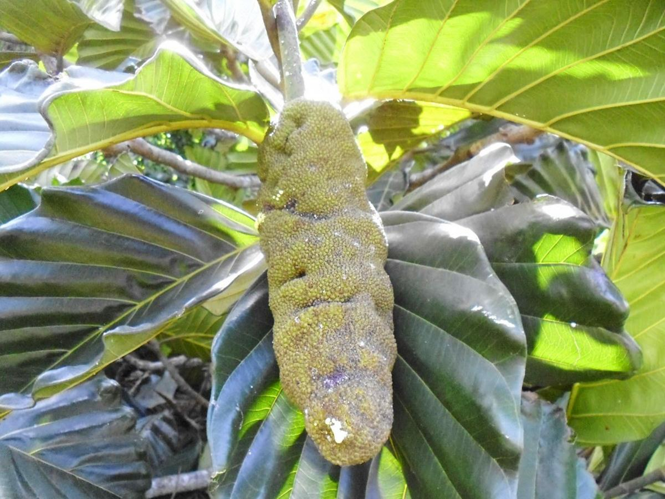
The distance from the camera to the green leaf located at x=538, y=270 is 45.5 centimetres.
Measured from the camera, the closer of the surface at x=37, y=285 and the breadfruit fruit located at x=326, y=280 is the breadfruit fruit located at x=326, y=280.
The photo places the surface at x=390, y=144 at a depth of 66.1 centimetres.
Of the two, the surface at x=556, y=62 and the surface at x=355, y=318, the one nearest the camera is the surface at x=355, y=318.
